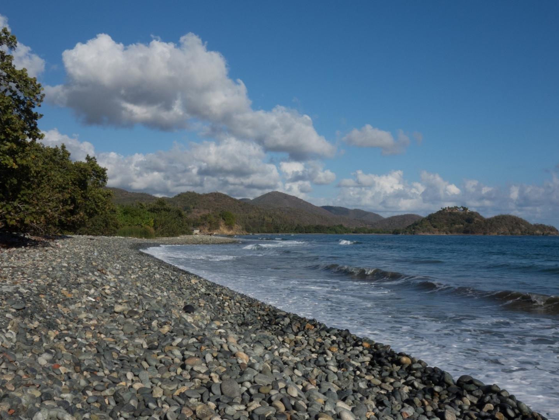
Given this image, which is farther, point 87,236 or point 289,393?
point 87,236

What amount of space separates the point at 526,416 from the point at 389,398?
1.73 meters

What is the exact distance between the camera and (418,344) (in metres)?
8.56

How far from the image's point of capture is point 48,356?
17.6ft

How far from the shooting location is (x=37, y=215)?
17.4 metres

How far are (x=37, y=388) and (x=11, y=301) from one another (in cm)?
324

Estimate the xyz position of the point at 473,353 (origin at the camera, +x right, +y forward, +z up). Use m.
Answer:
(3.86, 7.96, -2.86)

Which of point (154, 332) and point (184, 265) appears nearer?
point (154, 332)

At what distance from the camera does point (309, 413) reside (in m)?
4.83

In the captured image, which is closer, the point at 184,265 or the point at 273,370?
the point at 273,370

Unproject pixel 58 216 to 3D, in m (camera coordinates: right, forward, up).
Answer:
(-11.19, 21.85, -0.33)

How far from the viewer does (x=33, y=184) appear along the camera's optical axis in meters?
18.9

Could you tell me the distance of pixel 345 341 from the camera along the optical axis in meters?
8.17

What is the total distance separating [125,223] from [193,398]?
221 ft

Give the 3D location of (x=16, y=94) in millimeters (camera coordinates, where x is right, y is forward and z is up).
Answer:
(-9782, 16184, 4310)

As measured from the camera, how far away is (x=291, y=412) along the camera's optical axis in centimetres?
476

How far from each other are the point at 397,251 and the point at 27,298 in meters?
47.7

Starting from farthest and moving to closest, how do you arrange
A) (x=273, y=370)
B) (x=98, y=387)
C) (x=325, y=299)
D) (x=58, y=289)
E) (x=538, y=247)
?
(x=538, y=247) > (x=325, y=299) > (x=58, y=289) > (x=273, y=370) > (x=98, y=387)

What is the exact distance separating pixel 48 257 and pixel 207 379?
1285 centimetres

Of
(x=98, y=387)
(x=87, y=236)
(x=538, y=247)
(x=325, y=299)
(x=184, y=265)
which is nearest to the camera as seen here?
(x=98, y=387)

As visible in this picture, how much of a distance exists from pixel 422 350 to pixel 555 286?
47.6 ft

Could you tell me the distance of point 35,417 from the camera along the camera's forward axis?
3.97 m

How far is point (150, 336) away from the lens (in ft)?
22.5
